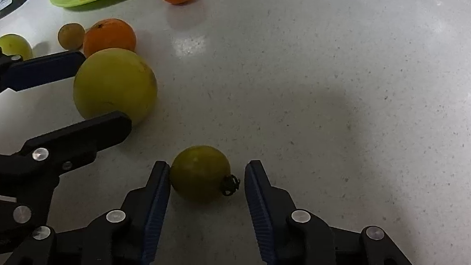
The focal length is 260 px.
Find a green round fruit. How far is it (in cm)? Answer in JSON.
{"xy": [200, 175], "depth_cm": 11.0}
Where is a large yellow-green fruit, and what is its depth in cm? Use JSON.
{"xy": [114, 79], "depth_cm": 12.9}
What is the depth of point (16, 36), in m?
0.203
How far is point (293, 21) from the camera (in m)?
0.189
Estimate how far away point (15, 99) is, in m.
0.205
